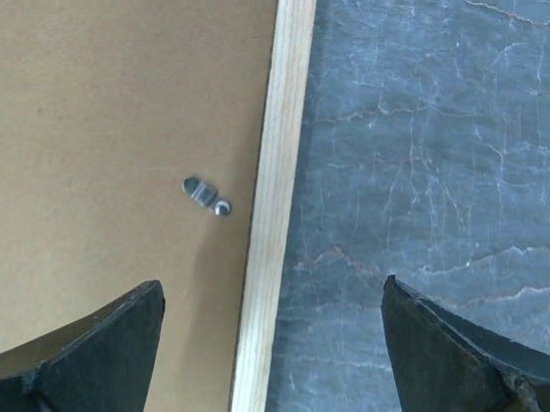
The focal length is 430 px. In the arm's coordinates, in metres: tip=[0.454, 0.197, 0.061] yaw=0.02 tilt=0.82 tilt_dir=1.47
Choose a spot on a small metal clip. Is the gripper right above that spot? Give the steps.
Small metal clip: at (198, 189)
Spot straight below the gripper: (262, 274)
Error right in the picture ≈ -0.026 m
Error up in the picture ≈ 0.037 m
Picture right, in the arm's axes = (cos(yaw), sin(yaw)) = (cos(0.02), sin(0.02)) = (1.000, 0.020)
Picture up, in the arm's axes = (-sin(yaw), cos(yaw)) = (-0.020, 1.000)
Move = error right × picture right + error up × picture up = -0.026 × (1.000, 0.020) + 0.037 × (-0.020, 1.000) = (-0.027, 0.036) m
New position = tip + move = (0.454, 0.197) + (-0.027, 0.036) = (0.427, 0.233) m
Distance to move = √((-0.027)² + 0.036²) = 0.045 m
Lined up (within 0.02 m)? 0.045 ≥ 0.02, so no
